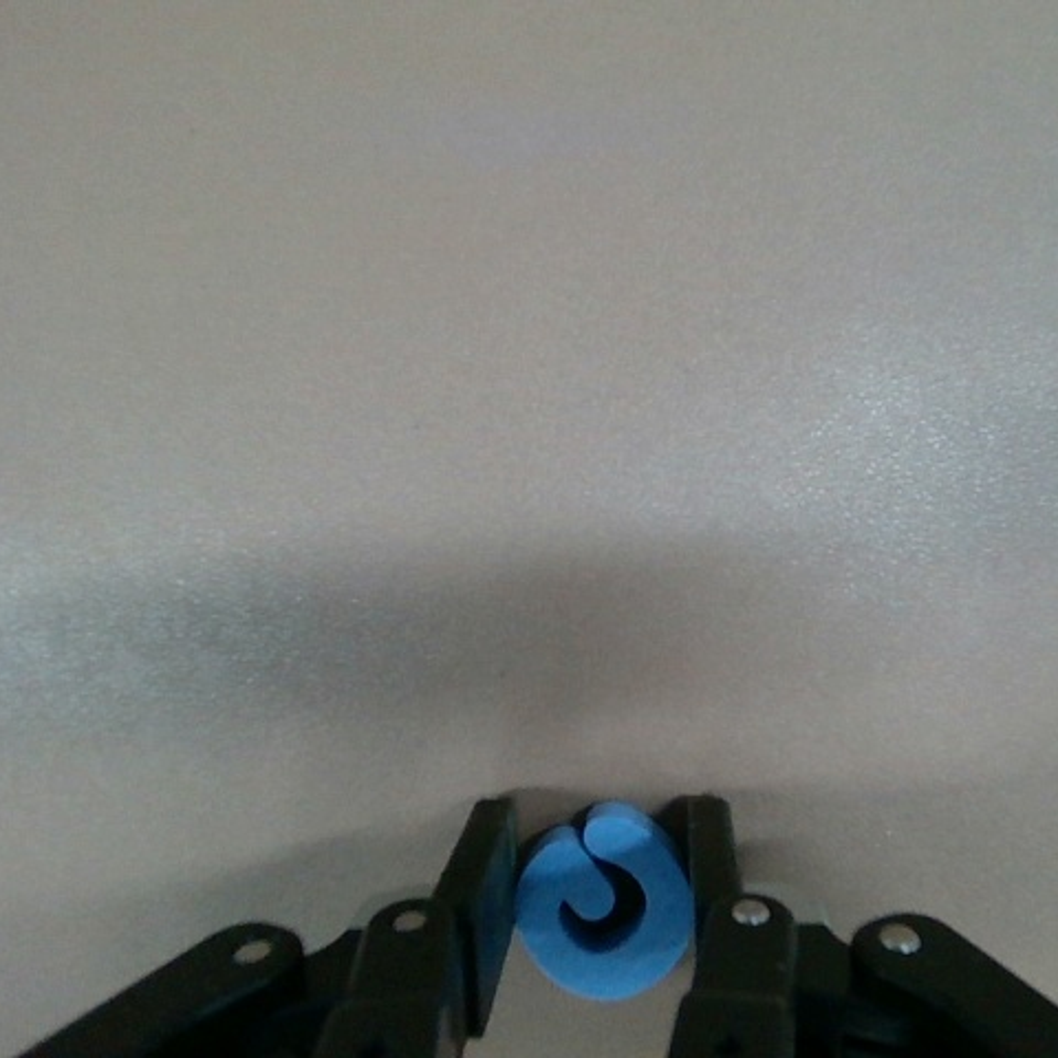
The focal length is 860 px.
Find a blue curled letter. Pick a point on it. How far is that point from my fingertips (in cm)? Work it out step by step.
Where the fingertips would meet: at (601, 843), depth ≈ 16.4 cm
Blue curled letter: at (605, 953), depth ≈ 14.1 cm
Forward = object depth - fingertip depth = 14.1 - 16.4 = -2.3 cm
Right of the fingertips ≈ 0.2 cm
Down from the fingertips ≈ 1.0 cm
Total distance = √(forward² + right² + down²) = √((-2.3)² + 0.2² + 1.0²) = 2.5 cm
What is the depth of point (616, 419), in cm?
15.9
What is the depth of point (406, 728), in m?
0.159
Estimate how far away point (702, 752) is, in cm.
15.8
